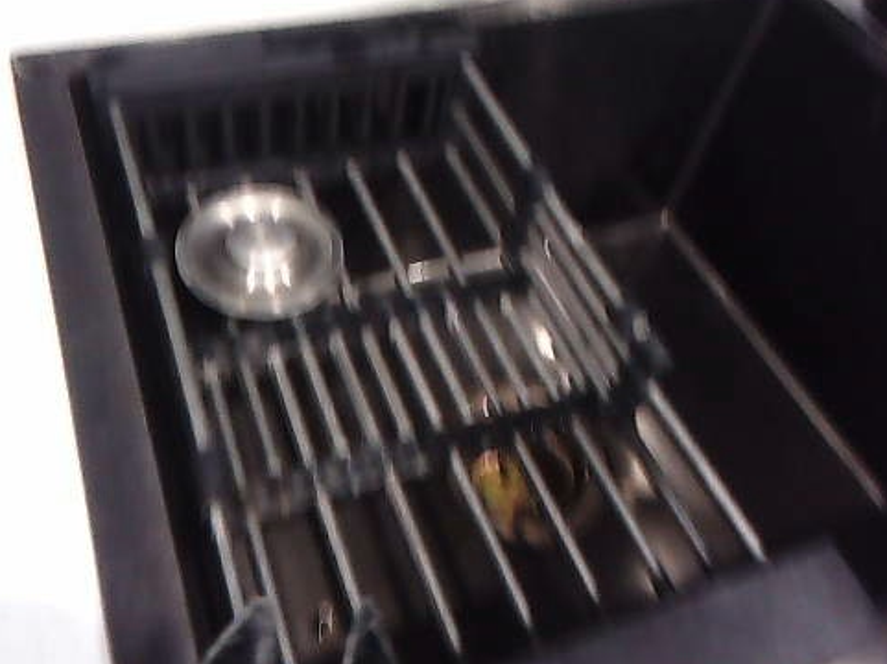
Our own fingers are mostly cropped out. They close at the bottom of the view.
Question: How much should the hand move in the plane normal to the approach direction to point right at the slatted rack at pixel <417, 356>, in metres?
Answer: 0.018 m to the right / 0.151 m down

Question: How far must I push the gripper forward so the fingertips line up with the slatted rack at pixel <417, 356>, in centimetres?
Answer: 29.3 cm

